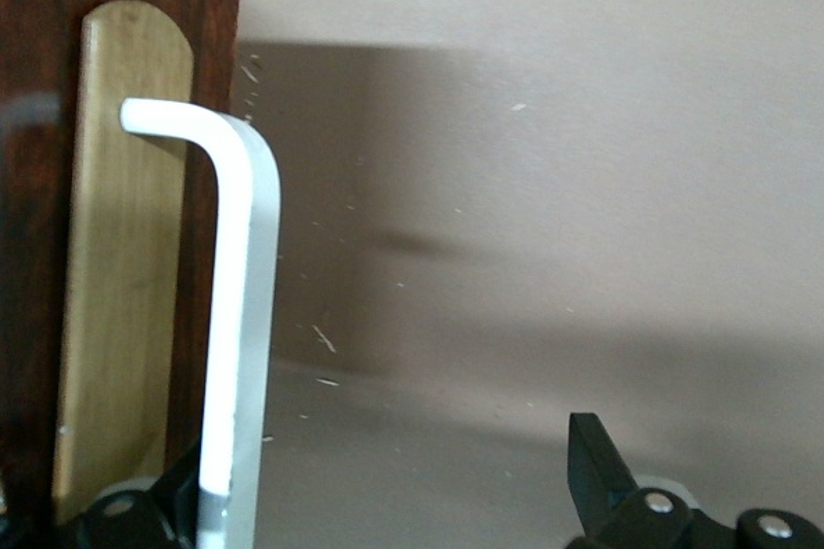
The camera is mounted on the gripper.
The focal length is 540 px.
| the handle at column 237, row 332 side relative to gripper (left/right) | left |
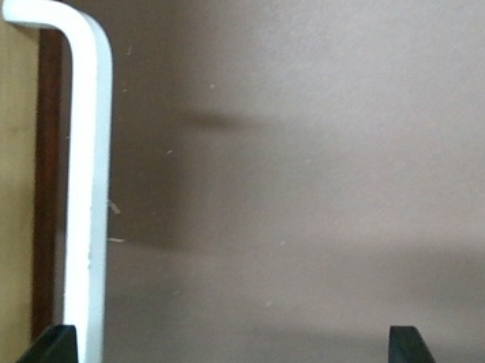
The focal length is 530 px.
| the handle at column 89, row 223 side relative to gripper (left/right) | left |
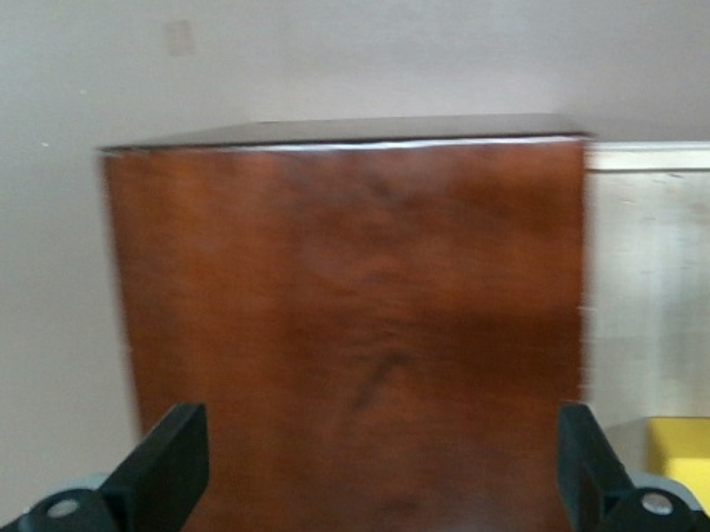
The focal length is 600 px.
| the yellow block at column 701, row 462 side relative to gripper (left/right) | right |
